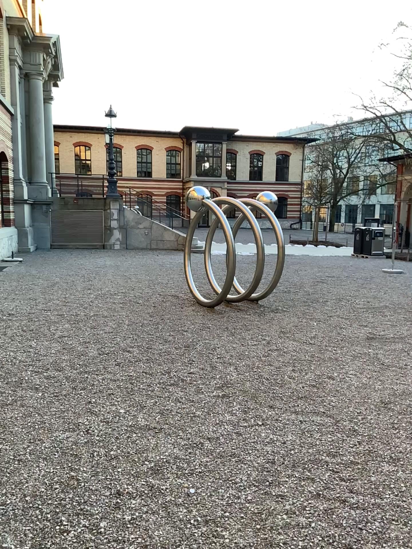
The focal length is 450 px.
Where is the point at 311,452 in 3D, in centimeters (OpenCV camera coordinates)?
(74, 129, 318)

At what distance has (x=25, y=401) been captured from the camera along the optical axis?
12.7ft

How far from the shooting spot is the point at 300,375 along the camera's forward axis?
4645 millimetres

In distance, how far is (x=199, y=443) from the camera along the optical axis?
3.25 meters

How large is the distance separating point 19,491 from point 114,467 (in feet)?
1.85

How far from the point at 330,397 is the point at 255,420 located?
89 centimetres

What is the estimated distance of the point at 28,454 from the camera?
306 centimetres

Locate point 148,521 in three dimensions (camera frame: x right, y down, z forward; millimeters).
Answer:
(-305, 1350, 2426)

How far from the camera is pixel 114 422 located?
3.53 metres

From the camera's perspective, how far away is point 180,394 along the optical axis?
4.12m

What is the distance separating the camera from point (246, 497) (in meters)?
2.66

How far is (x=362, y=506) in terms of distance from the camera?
2.59 meters

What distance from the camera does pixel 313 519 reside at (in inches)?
97.4

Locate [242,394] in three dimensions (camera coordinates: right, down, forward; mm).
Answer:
(343, 1158, 4168)

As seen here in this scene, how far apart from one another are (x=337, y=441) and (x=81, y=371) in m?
2.54
